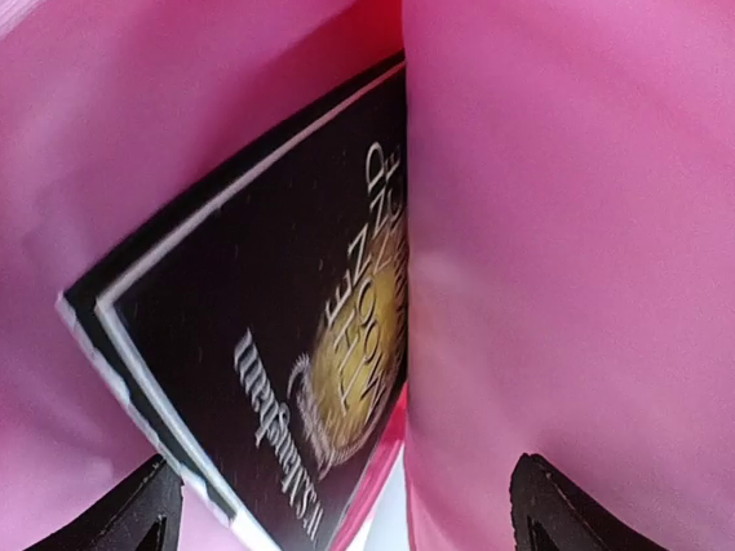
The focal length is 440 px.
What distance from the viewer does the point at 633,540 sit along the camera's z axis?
57 millimetres

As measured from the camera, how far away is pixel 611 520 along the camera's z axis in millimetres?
64

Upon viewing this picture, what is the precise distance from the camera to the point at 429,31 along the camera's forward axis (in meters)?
0.099

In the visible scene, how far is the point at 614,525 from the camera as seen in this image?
62 mm

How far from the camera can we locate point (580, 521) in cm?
6.5

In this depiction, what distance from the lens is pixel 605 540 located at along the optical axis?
5.9 centimetres

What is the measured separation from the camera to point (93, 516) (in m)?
0.062
